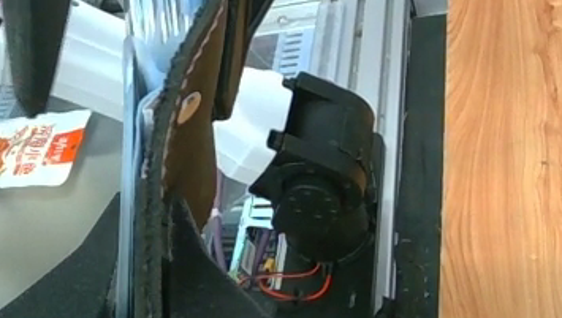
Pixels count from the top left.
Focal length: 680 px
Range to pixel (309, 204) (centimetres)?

44.7 centimeters.

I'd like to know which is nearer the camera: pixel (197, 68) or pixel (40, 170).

Pixel (197, 68) is closer to the camera.

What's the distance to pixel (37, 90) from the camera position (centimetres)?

Roughly 16.9 centimeters from the viewpoint.

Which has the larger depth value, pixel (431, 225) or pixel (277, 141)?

Pixel (431, 225) is deeper.

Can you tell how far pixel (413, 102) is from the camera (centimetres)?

Pixel (413, 102) sits about 63.5 centimeters away.

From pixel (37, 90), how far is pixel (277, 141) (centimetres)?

It's about 26.4 centimeters.

